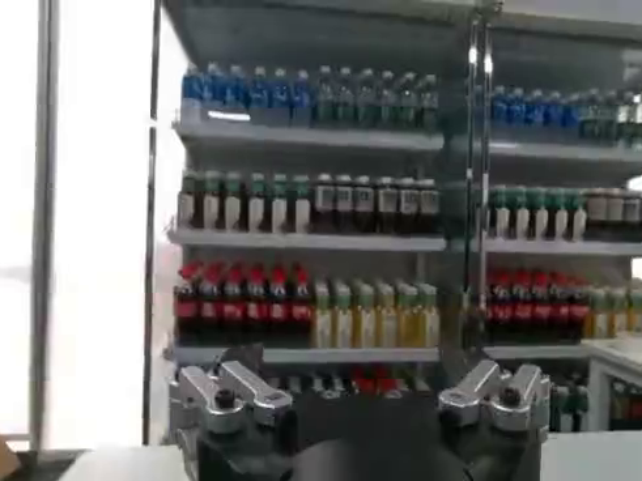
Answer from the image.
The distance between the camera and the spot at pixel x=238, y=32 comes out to 1.45m.
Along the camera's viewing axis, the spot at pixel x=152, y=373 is 1.26m out.
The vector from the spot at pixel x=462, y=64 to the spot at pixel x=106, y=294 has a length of 1.68m.
